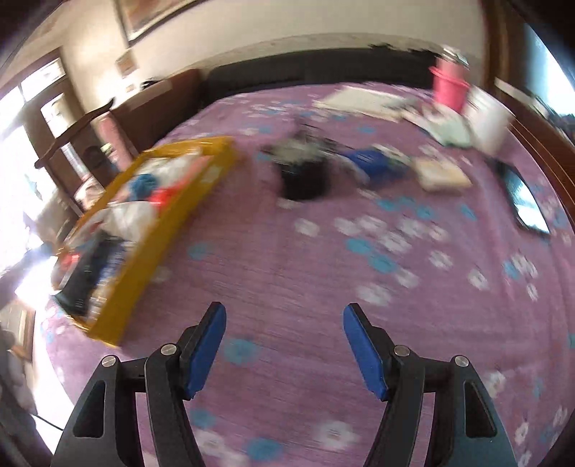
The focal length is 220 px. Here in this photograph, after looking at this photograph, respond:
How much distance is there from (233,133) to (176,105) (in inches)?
53.68

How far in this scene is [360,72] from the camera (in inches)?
39.66

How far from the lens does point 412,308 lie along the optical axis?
0.144 metres

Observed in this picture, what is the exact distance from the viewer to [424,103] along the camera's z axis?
37.1 cm

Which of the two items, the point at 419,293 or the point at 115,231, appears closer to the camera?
the point at 419,293

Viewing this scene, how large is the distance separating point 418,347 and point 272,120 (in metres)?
0.452

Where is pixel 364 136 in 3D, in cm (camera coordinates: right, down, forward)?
(12.8, -17.8, 30.4)

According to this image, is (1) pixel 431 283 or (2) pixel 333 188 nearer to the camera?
(1) pixel 431 283

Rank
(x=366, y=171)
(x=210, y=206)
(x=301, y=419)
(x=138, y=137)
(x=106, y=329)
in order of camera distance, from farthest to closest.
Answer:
1. (x=138, y=137)
2. (x=210, y=206)
3. (x=366, y=171)
4. (x=106, y=329)
5. (x=301, y=419)

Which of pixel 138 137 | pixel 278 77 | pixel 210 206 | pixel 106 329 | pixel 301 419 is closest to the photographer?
pixel 301 419

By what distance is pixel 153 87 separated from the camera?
1.035 m

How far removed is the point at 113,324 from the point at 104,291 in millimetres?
34

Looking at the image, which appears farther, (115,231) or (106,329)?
(115,231)

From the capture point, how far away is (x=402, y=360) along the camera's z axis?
0.209ft

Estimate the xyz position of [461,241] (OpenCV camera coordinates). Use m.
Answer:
(0.175, -0.006, 0.166)

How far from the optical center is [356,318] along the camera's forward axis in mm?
94

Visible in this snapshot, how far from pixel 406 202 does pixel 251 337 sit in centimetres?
20.3

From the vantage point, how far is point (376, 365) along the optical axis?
6.6 cm

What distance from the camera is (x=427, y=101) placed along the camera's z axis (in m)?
0.382

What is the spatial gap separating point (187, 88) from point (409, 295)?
6.304ft

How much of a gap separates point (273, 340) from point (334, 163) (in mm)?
225

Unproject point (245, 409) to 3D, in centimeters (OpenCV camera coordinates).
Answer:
(-2.7, 11.3, 12.2)

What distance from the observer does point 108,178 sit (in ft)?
2.221
